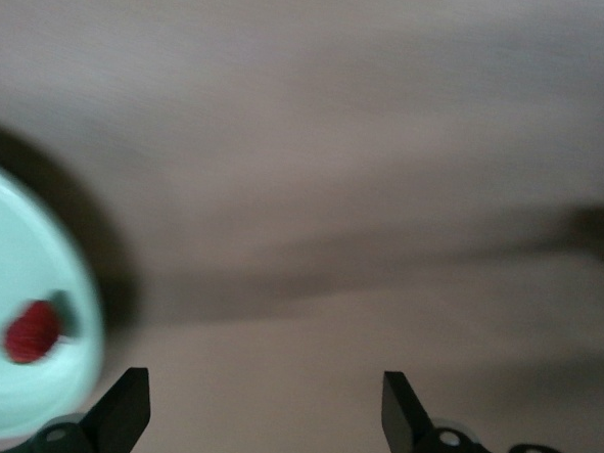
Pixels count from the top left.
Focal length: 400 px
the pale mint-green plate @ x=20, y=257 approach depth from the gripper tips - 0.063 m
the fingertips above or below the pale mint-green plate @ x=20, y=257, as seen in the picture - below
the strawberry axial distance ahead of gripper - 0.054 m
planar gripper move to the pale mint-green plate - 0.143 m to the left; 0.049 m up
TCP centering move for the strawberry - 0.133 m to the left; 0.008 m up
